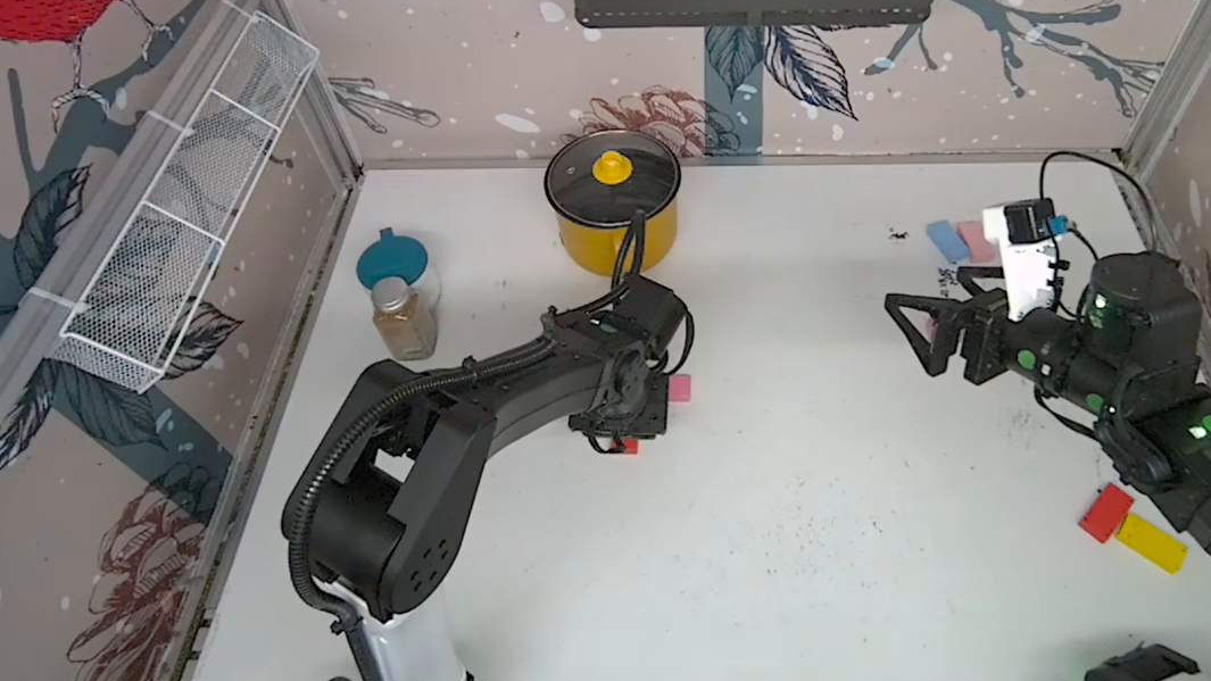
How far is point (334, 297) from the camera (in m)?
1.10
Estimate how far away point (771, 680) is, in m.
0.79
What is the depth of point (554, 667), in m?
0.81
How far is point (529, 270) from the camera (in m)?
1.10
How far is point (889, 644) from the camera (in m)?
0.81
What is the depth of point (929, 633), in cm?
83.3
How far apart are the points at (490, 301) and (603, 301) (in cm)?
34.5
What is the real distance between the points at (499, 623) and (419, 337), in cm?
34.7
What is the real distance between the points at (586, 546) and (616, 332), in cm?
28.9
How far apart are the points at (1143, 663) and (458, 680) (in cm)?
55.3
